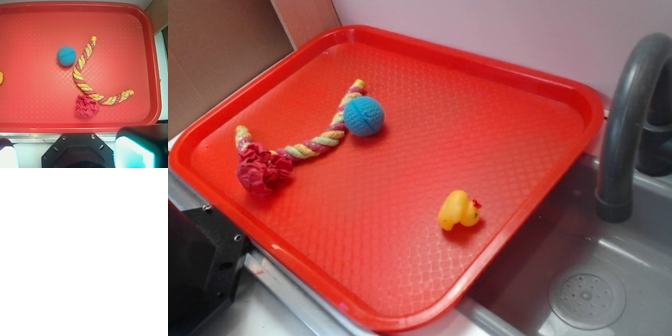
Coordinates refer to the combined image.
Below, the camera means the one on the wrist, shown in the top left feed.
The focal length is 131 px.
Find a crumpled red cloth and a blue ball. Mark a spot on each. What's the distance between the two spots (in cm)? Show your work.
Crumpled red cloth: pixel (86, 106), depth: about 24.9 cm
Blue ball: pixel (66, 56), depth: about 25.7 cm
Offset in the image plane: about 10.5 cm
Depth offset = 25.7 - 24.9 = 0.8 cm
Straight-line distance = sqrt(offset in the image plane^2 + depth offset^2) = sqrt(10.5^2 + 0.8^2) = 10.5 cm
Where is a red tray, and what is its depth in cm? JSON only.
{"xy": [27, 28], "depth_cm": 29.4}
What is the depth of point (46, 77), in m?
0.285
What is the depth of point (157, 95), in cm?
27.9
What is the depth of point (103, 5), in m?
0.294
